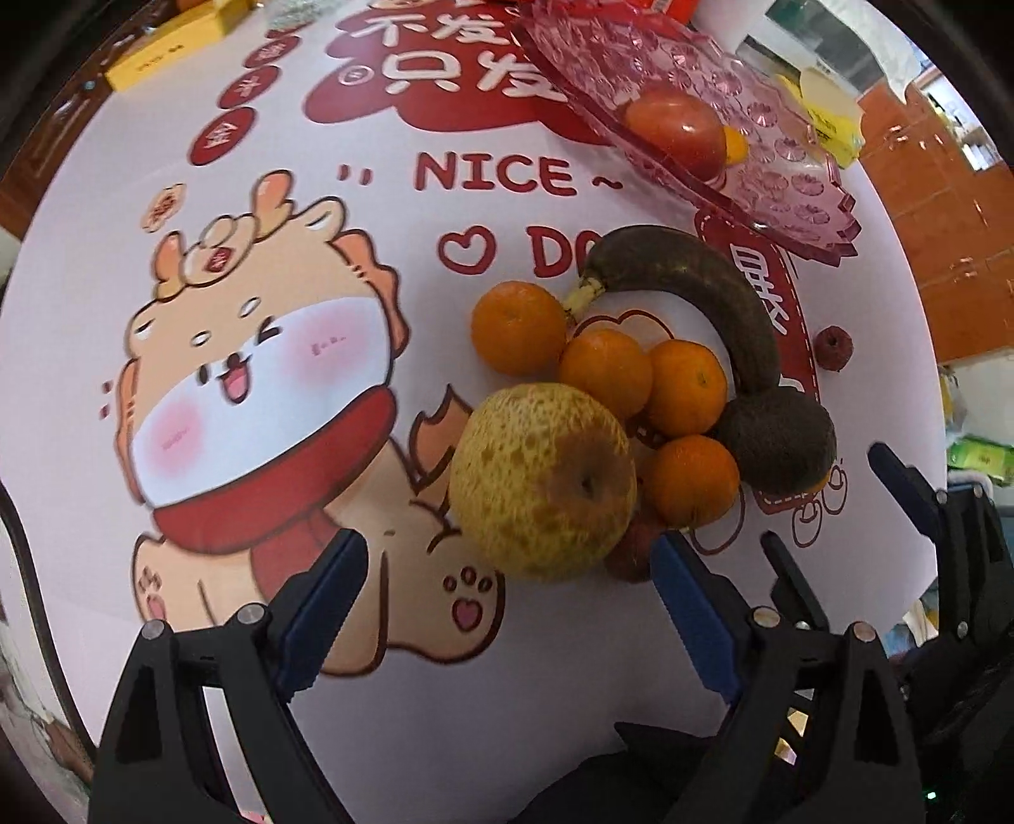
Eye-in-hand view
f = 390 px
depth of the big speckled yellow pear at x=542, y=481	11.3 centimetres
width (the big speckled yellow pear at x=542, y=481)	6.4 centimetres
